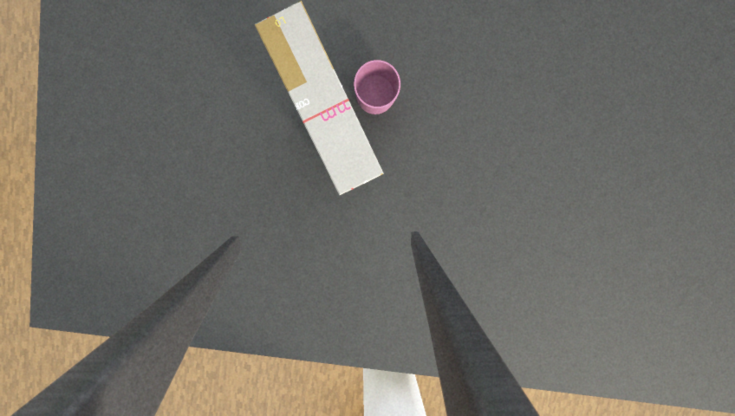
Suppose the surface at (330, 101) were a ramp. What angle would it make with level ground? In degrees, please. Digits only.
0

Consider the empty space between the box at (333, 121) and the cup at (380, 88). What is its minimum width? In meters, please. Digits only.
0.020

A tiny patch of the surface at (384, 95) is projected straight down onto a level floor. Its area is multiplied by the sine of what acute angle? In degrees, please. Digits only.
90

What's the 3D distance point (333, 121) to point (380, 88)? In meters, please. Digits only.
0.193

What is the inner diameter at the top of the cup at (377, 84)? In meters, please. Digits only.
0.046

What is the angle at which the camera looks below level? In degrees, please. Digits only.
84

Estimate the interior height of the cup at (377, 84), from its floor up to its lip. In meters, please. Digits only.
0.039

